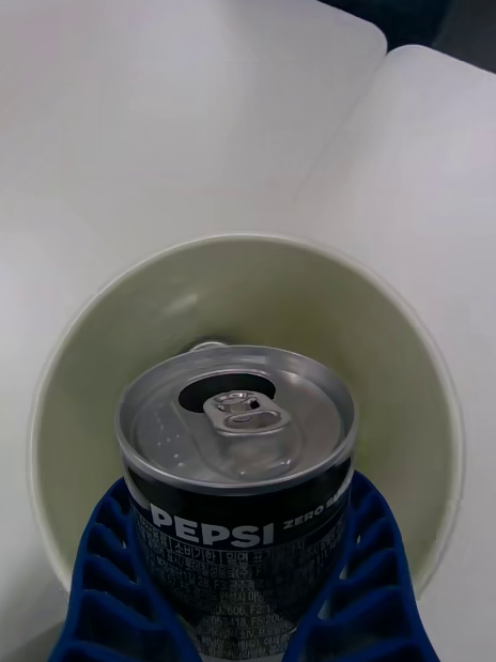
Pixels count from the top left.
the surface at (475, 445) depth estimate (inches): 16
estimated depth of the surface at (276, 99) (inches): 20
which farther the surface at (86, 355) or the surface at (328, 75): surface at (328, 75)
